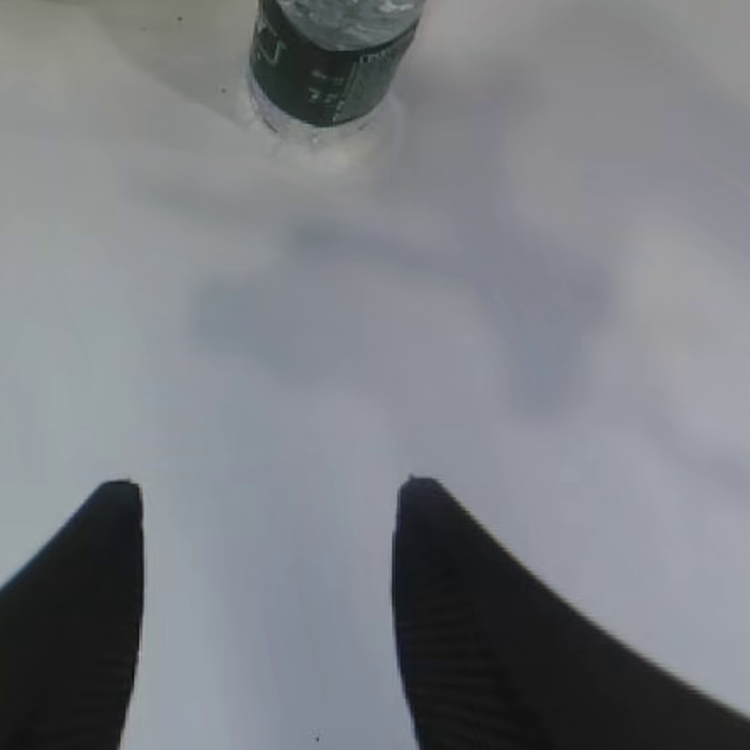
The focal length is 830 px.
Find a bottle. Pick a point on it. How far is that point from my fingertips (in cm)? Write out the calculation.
Where the fingertips would meet: pixel (270, 539), depth ≈ 12.0 cm
Bottle: pixel (343, 0), depth ≈ 27.5 cm
Ahead = object depth - fingertip depth = 27.5 - 12.0 = 15.5 cm
Right of the fingertips ≈ 2.7 cm
Down from the fingertips ≈ -13.6 cm
Total distance = √(ahead² + right² + down²) = √(15.5² + 2.7² + (-13.6)²) = 20.8 cm
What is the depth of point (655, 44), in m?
0.400
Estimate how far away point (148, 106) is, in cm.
36.5
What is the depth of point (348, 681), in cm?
30.8
